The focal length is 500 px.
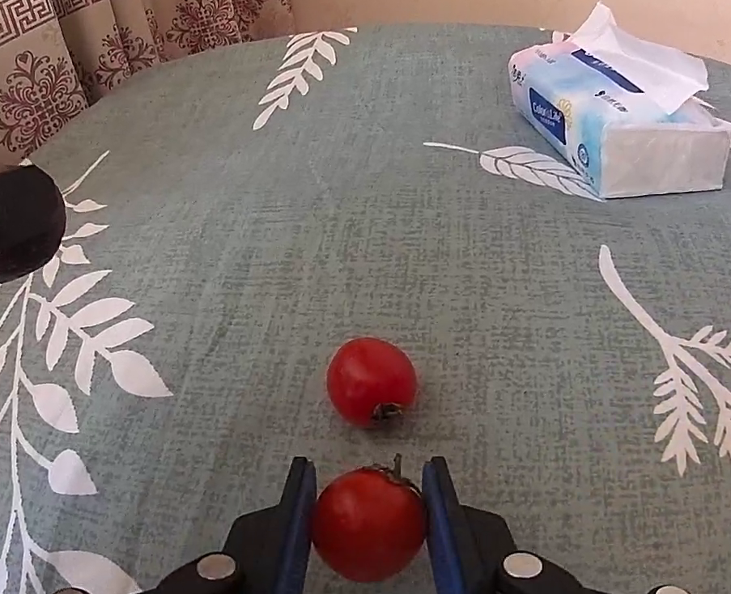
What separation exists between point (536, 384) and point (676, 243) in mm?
114

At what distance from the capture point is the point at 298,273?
0.725 feet

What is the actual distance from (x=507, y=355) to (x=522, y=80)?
0.663ft

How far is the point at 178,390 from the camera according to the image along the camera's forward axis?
183 mm

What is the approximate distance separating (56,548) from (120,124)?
387 mm

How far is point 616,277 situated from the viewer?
195 millimetres

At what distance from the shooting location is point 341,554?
3.92 inches

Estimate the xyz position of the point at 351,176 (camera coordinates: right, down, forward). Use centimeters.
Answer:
(-0.8, -6.7, 27.3)

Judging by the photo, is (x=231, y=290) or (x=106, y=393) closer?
(x=106, y=393)

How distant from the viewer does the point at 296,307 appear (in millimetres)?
207

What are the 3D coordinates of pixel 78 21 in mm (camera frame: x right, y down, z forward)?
(-335, -337, 453)

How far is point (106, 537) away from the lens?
139 mm

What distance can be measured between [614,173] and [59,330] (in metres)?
0.291

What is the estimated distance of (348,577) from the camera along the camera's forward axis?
0.342 ft

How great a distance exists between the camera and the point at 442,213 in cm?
23.8

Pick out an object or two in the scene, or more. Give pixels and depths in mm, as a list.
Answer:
- tabletop (451, 271): 210 mm

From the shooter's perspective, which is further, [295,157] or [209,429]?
[295,157]

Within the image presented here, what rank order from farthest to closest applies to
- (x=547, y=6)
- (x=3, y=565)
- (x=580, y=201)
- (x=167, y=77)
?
1. (x=547, y=6)
2. (x=167, y=77)
3. (x=580, y=201)
4. (x=3, y=565)
